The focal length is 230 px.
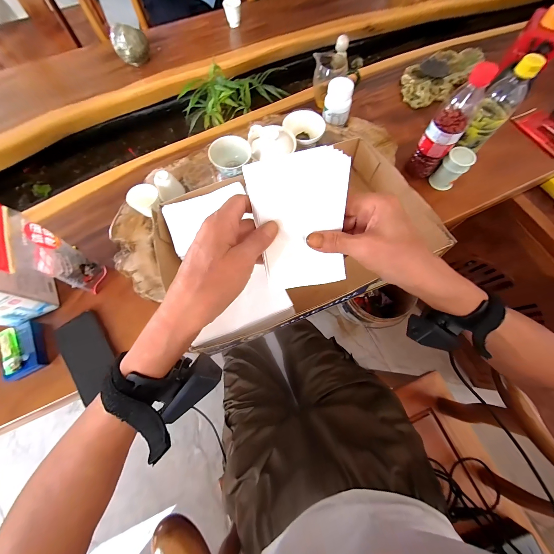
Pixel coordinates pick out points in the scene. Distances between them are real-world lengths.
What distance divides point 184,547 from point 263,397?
0.295 meters

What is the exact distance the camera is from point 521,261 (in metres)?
0.649

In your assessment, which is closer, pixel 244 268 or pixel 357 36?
pixel 244 268

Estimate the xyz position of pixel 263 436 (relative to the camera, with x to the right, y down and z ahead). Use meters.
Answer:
(-0.029, 0.345, 0.506)

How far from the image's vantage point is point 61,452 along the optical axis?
0.617 ft

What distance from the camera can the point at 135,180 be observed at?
57.6cm

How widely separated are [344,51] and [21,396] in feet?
3.634

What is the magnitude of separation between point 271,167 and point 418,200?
0.924ft

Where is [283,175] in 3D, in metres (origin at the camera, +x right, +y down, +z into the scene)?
(0.007, -0.101, 0.231)

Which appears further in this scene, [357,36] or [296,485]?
[357,36]

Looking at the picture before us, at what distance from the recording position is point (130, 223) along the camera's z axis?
18.48 inches

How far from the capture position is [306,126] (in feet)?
1.592

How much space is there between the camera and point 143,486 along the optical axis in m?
0.944

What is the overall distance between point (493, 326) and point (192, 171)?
0.557 metres

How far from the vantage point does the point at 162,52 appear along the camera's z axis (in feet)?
2.403

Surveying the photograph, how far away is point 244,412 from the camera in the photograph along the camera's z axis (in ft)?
1.821

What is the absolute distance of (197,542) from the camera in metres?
0.332

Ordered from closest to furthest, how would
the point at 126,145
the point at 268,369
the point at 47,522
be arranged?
the point at 47,522, the point at 268,369, the point at 126,145

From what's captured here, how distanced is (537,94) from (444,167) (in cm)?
41.6

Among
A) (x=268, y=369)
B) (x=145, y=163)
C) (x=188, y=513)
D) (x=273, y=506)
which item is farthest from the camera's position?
(x=188, y=513)

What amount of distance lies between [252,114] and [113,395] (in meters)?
0.687

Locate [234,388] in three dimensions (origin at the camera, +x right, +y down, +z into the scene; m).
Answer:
(-0.110, 0.289, 0.606)
